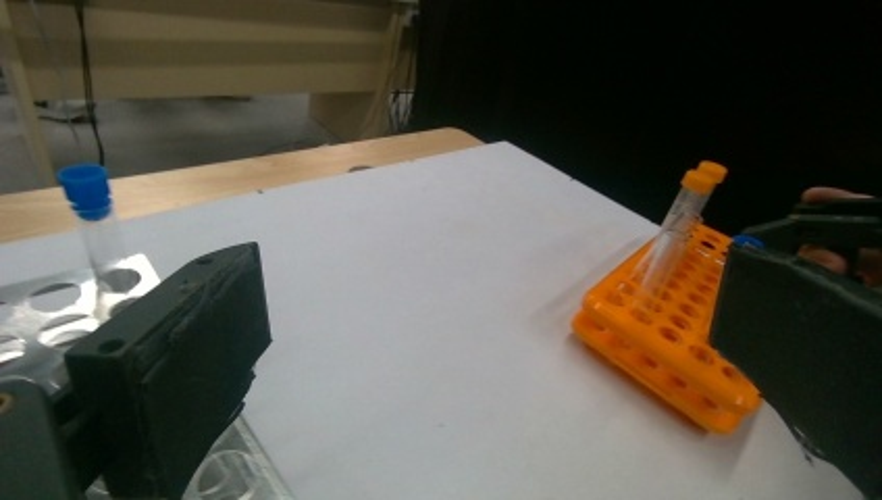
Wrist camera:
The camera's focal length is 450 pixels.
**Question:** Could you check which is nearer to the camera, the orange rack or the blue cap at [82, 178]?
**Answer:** That would be the blue cap.

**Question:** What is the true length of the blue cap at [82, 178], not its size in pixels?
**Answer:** About 23mm.

